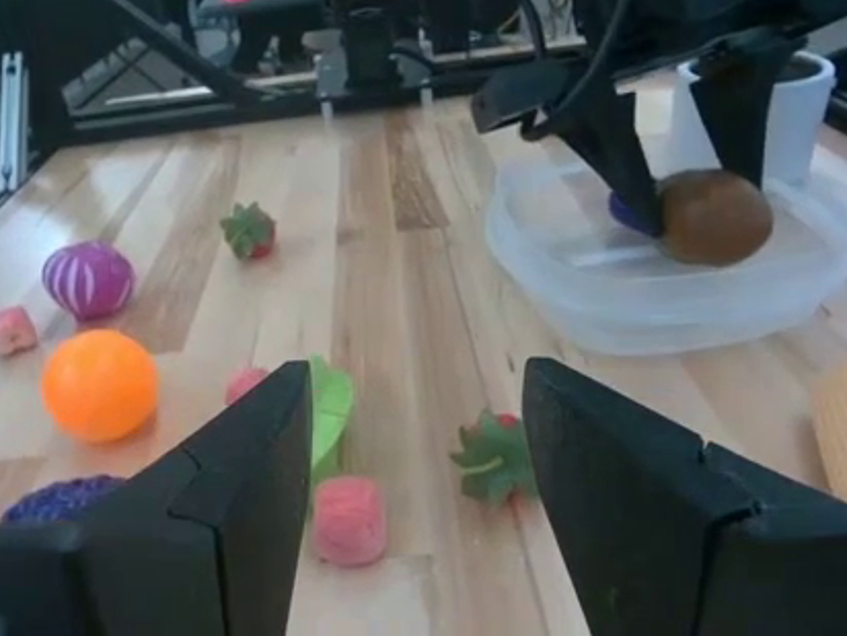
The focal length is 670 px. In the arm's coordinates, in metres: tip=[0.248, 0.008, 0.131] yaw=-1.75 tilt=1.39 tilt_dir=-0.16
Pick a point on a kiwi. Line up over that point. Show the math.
Kiwi: at (712, 202)
Where the gripper would land: below the picture
Error right in the picture ≈ 0.151 m
Error up in the picture ≈ 0.203 m
Picture right, in the arm's axes = (cos(yaw), sin(yaw)) = (cos(-1.75), sin(-1.75)) = (-0.178, -0.984)
Picture up, in the arm's axes = (-sin(yaw), cos(yaw)) = (0.984, -0.178)
Move = error right × picture right + error up × picture up = 0.151 × (-0.178, -0.984) + 0.203 × (0.984, -0.178) = (0.173, -0.185) m
New position = tip + move = (0.248, 0.008) + (0.173, -0.185) = (0.421, -0.177) m
Length of the move = √(0.173² + (-0.185)²) = 0.253 m
Already lined up (within 0.02 m)? 0.253 ≥ 0.02, so no
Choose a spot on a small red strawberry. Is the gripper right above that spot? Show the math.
Small red strawberry: at (251, 225)
Where the gripper would land: below the picture
Error right in the picture ≈ -0.095 m
Error up in the picture ≈ 0.326 m
Picture right, in the arm's axes = (cos(yaw), sin(yaw)) = (cos(-1.75), sin(-1.75)) = (-0.178, -0.984)
Picture up, in the arm's axes = (-sin(yaw), cos(yaw)) = (0.984, -0.178)
Move = error right × picture right + error up × picture up = -0.095 × (-0.178, -0.984) + 0.326 × (0.984, -0.178) = (0.338, 0.035) m
New position = tip + move = (0.248, 0.008) + (0.338, 0.035) = (0.586, 0.043) m
Length of the move = √(0.338² + 0.035²) = 0.340 m
Lined up (within 0.02 m)? 0.340 ≥ 0.02, so no
